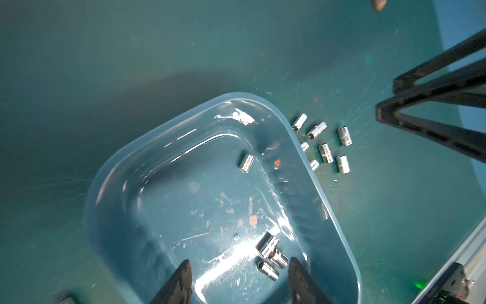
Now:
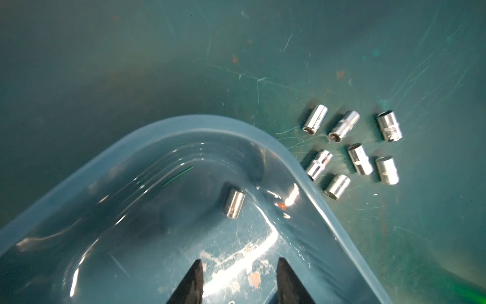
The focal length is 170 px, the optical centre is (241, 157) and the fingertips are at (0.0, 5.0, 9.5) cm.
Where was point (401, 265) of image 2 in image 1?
[352, 237]
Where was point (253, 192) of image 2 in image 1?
[259, 158]
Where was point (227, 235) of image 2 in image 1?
[239, 184]
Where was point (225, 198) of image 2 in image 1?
[241, 159]
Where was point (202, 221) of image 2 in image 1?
[224, 171]
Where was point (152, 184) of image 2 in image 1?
[198, 142]
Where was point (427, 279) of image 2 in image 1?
[371, 252]
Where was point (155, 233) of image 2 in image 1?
[195, 173]
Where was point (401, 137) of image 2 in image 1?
[351, 143]
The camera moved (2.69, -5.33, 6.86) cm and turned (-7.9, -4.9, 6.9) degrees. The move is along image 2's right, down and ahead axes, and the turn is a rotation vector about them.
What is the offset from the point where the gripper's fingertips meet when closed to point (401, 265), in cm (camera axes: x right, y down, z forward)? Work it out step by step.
In image 1: (352, 237)
Lens distortion: small
Corrected for the turn = (352, 237) rotated by (7.9, 4.9, -6.9) degrees = (375, 199)
Parallax in y = 199 - 265 = -66 px
Pixels from centre = 199 - 157 = 42 px
Depth = (focal length * move down - pixels from centre * move ahead) / parallax = (170 * (-5.33) - 42 * 6.86) / (-66) = (-906.1 - 288.12) / (-66) = -1194.22 / (-66) = 18.1 cm
Right of the camera ≈ 17.2 cm
Down from the camera ≈ 10.8 cm
From the fingertips = (right, down, depth) - fingertips = (17.2, 10.8, 18.1) - (0.0, 5.0, 9.5) = (17.2, 5.8, 8.6) cm
Between the fingers? no
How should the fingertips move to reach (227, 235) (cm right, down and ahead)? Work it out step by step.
In image 1: (239, 184)
Lens distortion: small
Corrected for the turn = (239, 184) rotated by (7.9, 4.9, -6.9) degrees = (255, 160)
Parallax in y = 160 - 235 = -75 px
Pixels from centre = 160 - 157 = 3 px
Depth = (focal length * move down - pixels from centre * move ahead) / parallax = (170 * (-5.33) - 3 * 6.86) / (-75) = (-906.1 - 20.58) / (-75) = -926.68 / (-75) = 12.4 cm
Right of the camera ≈ -1.0 cm
Down from the camera ≈ 5.3 cm
From the fingertips = (right, down, depth) - fingertips = (-1.0, 5.3, 12.4) - (0.0, 5.0, 9.5) = (-1.0, 0.3, 2.9) cm
Between the fingers? no
